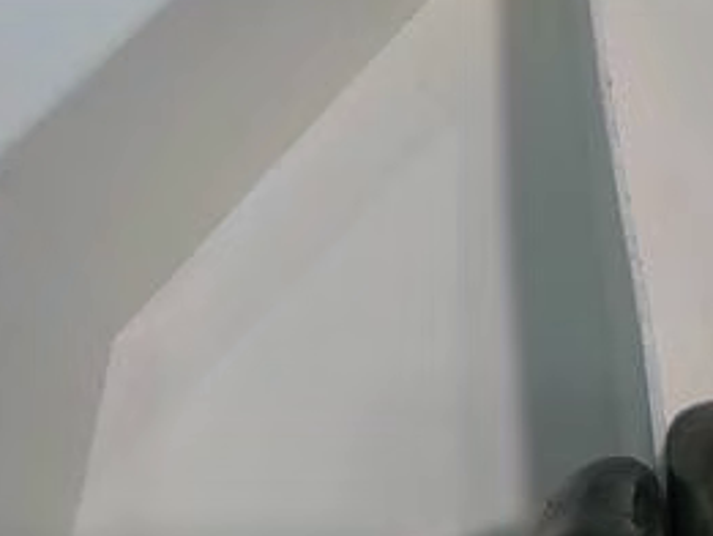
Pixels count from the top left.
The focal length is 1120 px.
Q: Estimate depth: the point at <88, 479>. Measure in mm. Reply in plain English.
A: Seen from the camera, the point at <88, 479> lies at a depth of 147 mm.
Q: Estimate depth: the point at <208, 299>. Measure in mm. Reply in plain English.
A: Seen from the camera, the point at <208, 299> lies at a depth of 162 mm.
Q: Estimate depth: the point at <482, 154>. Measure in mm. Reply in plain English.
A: Seen from the camera, the point at <482, 154> lies at a depth of 164 mm.
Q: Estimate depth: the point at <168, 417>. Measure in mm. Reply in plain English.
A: Seen from the camera, the point at <168, 417> lies at a depth of 151 mm.
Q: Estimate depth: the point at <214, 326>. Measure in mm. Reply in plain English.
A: Seen from the camera, the point at <214, 326> lies at a depth of 159 mm.
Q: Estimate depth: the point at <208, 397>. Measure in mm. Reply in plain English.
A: Seen from the camera, the point at <208, 397> lies at a depth of 152 mm.
